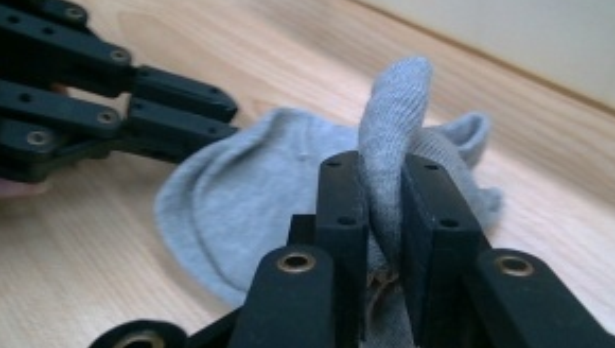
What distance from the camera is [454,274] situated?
7.3cm

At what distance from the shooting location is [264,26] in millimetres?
250

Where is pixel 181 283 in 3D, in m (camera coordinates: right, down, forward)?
(-0.044, 0.039, 0.166)

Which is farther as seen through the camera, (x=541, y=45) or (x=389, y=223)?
(x=541, y=45)

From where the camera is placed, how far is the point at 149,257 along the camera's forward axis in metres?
0.175

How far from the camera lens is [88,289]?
17.1 cm

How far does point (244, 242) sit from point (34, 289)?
81mm

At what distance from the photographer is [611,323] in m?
0.129

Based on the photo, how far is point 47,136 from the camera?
0.146 meters

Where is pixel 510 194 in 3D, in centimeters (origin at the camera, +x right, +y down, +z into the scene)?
(7.3, 0.7, 16.2)

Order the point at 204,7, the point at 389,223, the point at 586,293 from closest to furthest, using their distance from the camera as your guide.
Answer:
1. the point at 389,223
2. the point at 586,293
3. the point at 204,7

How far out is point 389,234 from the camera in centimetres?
9.3

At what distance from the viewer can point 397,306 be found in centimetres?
10.4

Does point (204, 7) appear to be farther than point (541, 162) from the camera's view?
Yes

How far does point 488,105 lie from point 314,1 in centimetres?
11.9

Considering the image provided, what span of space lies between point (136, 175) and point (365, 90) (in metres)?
0.106

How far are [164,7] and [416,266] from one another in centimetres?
25.2

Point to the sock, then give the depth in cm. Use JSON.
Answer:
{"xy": [255, 185], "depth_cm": 17.3}
